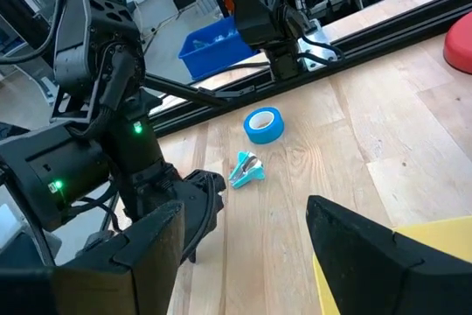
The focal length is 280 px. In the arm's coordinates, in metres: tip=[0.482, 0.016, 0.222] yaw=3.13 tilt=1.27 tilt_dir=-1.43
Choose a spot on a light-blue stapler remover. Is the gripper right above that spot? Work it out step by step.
Light-blue stapler remover: pixel (245, 168)
Spot straight below the gripper: below the image
Gap right in the image ~ -0.060 m
Gap up in the image ~ 0.237 m
Image right, in the arm's axes = (cos(yaw), sin(yaw)) = (cos(3.13), sin(3.13)) = (-1.000, 0.012)
Image up, in the arm's axes = (-sin(yaw), cos(yaw)) = (-0.012, -1.000)
Move = gap right * image right + gap up * image up = -0.060 * (-1.000, 0.012) + 0.237 * (-0.012, -1.000) = (0.057, -0.238) m
Goal = tip + move = (0.482, 0.016) + (0.057, -0.238) = (0.539, -0.222) m
Length of the move = sqrt(0.057**2 + (-0.238)**2) = 0.245 m
Lined up (within 0.02 m)? 0.245 >= 0.02, so no
